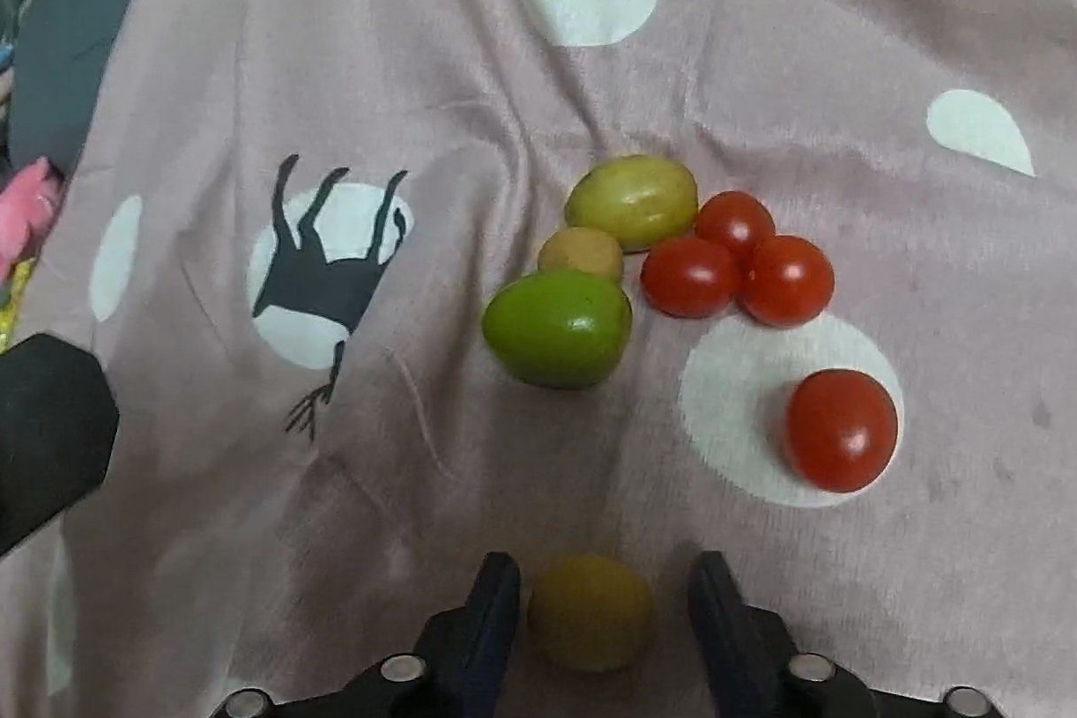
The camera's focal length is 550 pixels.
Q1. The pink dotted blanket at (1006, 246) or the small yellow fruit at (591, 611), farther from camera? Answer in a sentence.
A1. Of the pair the pink dotted blanket at (1006, 246) and the small yellow fruit at (591, 611), the one farther out is the pink dotted blanket.

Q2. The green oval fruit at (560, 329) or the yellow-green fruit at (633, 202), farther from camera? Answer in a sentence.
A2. Of the pair the green oval fruit at (560, 329) and the yellow-green fruit at (633, 202), the one farther out is the yellow-green fruit.

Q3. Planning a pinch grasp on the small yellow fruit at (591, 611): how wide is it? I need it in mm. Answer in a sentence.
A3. The true width of the small yellow fruit at (591, 611) is 27 mm.

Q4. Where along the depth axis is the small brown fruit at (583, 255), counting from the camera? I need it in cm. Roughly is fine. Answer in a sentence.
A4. From the viewpoint of this photo, the small brown fruit at (583, 255) is 16 cm away.

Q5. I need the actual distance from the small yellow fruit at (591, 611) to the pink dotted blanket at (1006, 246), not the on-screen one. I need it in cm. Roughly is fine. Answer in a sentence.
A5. distance from the small yellow fruit at (591, 611) to the pink dotted blanket at (1006, 246) is roughly 20 cm

